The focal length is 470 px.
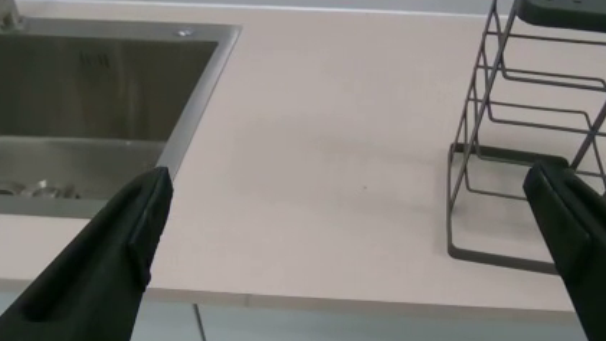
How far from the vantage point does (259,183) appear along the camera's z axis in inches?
16.48

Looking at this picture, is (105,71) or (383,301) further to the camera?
(105,71)

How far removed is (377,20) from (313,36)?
118 millimetres

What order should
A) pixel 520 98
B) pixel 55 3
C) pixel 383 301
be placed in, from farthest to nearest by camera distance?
pixel 55 3 > pixel 520 98 > pixel 383 301

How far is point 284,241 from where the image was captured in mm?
365

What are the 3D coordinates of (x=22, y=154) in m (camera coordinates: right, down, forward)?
(-0.404, -0.022, 0.701)

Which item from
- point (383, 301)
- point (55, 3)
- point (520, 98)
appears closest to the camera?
point (383, 301)

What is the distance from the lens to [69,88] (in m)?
0.693

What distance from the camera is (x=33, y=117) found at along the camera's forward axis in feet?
2.344

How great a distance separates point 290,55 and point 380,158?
0.235 metres

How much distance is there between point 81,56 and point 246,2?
0.836 ft

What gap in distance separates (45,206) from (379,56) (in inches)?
16.72

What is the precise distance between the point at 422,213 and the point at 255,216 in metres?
0.138

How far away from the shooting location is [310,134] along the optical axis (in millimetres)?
479

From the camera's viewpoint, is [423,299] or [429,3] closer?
[423,299]

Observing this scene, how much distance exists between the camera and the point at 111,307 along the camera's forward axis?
0.089 m

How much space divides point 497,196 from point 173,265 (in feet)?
0.898

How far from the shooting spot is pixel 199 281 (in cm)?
33.3

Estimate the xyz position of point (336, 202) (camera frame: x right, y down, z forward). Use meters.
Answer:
(0.028, 0.027, 0.400)

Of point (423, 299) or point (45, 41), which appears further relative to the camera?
point (45, 41)

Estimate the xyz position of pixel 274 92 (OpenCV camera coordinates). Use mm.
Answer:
(-32, -86, 544)

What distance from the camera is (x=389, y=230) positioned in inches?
14.73

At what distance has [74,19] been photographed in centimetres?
70.3
